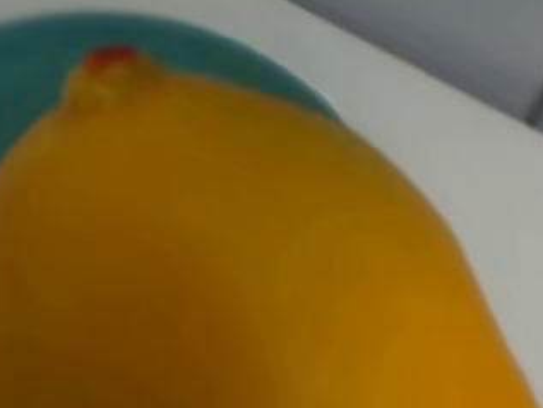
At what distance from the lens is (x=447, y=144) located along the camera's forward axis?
40.2 centimetres

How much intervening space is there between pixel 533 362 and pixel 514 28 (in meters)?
0.126

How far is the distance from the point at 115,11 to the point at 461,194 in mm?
151

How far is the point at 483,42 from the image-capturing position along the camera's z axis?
41.5cm

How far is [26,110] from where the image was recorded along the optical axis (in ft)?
1.231

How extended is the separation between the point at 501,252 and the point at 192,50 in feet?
0.448

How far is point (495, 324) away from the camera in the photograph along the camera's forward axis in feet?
1.201

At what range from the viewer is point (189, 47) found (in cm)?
38.8

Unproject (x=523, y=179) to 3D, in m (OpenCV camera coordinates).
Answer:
(0.095, -0.009, 0.400)

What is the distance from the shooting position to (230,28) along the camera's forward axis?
41.2cm

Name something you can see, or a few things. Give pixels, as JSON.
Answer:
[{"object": "mango", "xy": [232, 367]}]

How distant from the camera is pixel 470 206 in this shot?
0.393 metres

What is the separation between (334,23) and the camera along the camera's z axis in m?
0.440

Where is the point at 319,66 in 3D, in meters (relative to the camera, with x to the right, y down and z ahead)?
(0.019, -0.054, 0.409)
